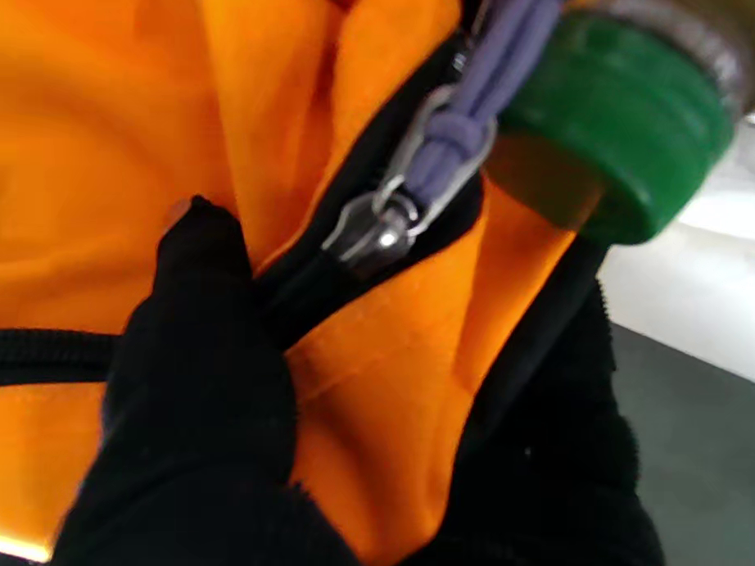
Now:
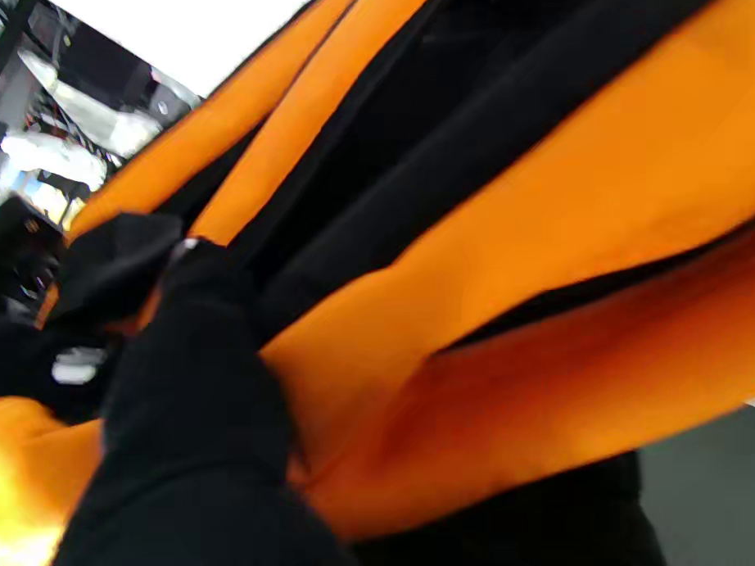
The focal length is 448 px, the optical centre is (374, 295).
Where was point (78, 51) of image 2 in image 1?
out of view
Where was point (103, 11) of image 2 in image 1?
out of view
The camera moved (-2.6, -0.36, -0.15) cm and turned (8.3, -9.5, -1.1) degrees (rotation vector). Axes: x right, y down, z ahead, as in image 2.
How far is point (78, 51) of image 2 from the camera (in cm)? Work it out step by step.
Same point in image 1: out of view, so can't triangulate
Depth: about 95.4 cm
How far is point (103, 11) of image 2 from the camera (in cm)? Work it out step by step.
Same point in image 1: out of view, so can't triangulate
Depth: about 64.7 cm
